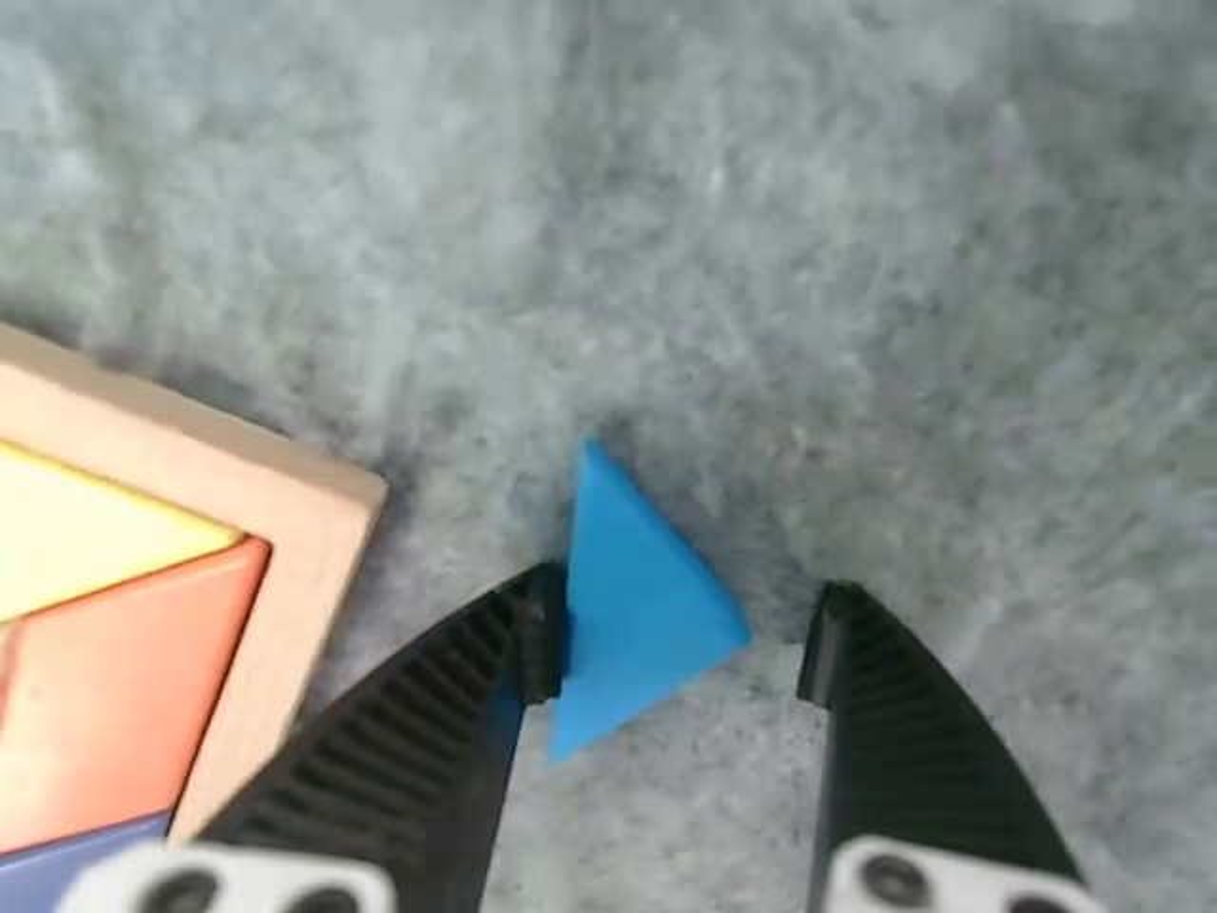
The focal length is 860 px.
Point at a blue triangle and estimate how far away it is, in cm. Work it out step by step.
Position in the image: (637, 609)
Endpoints: (566, 599), (744, 617)
Size in the image = √((744 - 566)² + (617 - 599)²) = 179 px
Real size ≈ 2.3 cm
Depth = focal length × real size / size in the image = 860 × 2.3 / 179 = 11.1 cm
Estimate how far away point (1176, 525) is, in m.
0.111
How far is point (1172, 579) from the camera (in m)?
0.114
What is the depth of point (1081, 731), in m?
0.125
